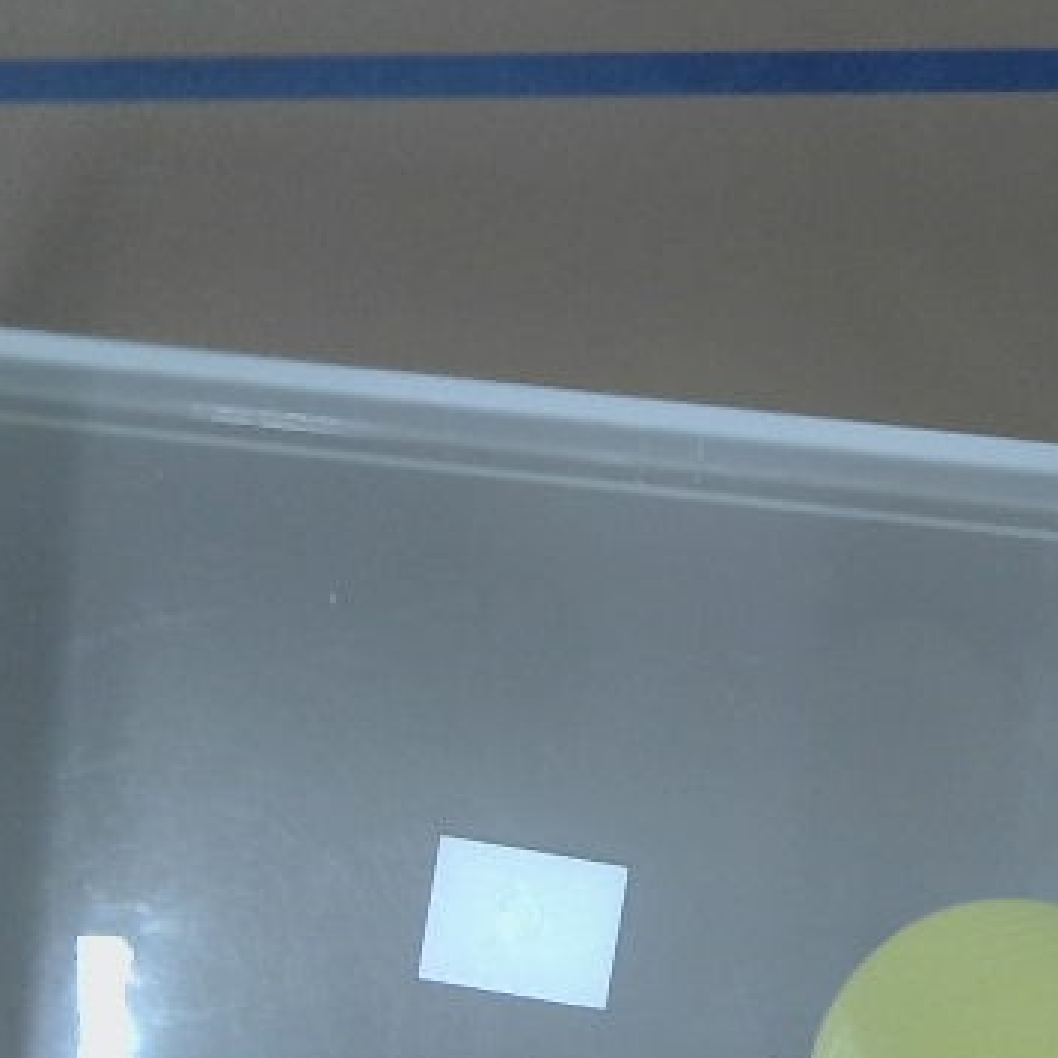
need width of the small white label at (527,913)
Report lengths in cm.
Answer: About 4 cm
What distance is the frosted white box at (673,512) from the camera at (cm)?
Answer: About 31 cm
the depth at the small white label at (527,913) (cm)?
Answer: About 32 cm
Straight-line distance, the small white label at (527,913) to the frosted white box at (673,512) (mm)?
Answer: About 99 mm
